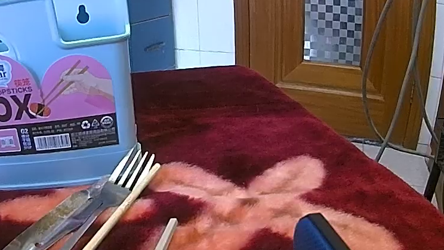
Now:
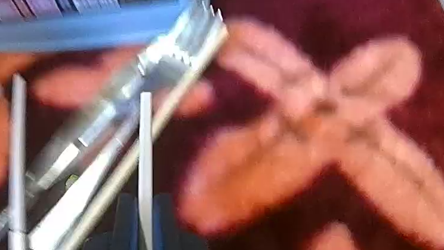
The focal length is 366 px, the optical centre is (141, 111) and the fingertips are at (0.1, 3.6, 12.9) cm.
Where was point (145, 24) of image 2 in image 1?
[91, 168]
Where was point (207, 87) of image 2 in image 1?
[148, 201]
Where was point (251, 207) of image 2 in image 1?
out of view
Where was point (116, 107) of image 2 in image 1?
[70, 220]
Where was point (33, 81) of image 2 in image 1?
out of view
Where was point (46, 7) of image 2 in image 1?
[10, 144]
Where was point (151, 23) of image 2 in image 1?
[96, 167]
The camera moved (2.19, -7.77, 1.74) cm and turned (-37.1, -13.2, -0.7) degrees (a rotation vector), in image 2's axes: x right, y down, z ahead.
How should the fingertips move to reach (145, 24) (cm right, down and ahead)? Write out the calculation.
Same point in image 1: (91, 168)
Lens distortion: small
Corrected for the turn = (91, 168) rotated by (37.1, 13.2, 0.7) degrees = (179, -87)
Parallax in y = -87 − 24 = -111 px
Pixels from centre = -87 − 111 = -198 px
Depth = (focal length × move down − pixels from centre × move ahead) ÷ parallax = (366 × (-7.77) − (-198) × 1.74) ÷ (-111) = (-2843.82 − (-344.52)) ÷ (-111) = -2499.3 ÷ (-111) = 22.5 cm
Right of the camera = (x − centre x) × depth ÷ focal length = (145 − 141) × 22.5 ÷ 366 = 0.2 cm
Down from the camera = (y − centre y) × depth ÷ focal length = (24 − 111) × 22.5 ÷ 366 = -5.3 cm
From the fingertips = (right, down, depth) − fingertips = (0.2, -5.3, 22.5) − (0.1, 3.6, 12.9) = (0.1, -8.9, 9.6) cm
Between the fingers? no
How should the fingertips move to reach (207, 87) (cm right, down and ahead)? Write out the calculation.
Same point in image 1: (148, 201)
Lens distortion: small
Corrected for the turn = (148, 201) rotated by (37.1, 13.2, 0.7) degrees = (241, -48)
Parallax in y = -48 − 87 = -135 px
Pixels from centre = -48 − 111 = -159 px
Depth = (focal length × move down − pixels from centre × move ahead) ÷ parallax = (366 × (-7.77) − (-159) × 1.74) ÷ (-135) = (-2843.82 − (-276.66)) ÷ (-135) = -2567.16 ÷ (-135) = 19.0 cm
Right of the camera = (x − centre x) × depth ÷ focal length = (207 − 141) × 19.0 ÷ 366 = 3.4 cm
Down from the camera = (y − centre y) × depth ÷ focal length = (87 − 111) × 19.0 ÷ 366 = -1.2 cm
From the fingertips = (right, down, depth) − fingertips = (3.4, -1.2, 19.0) − (0.1, 3.6, 12.9) = (3.3, -4.8, 6.1) cm
Between the fingers? no
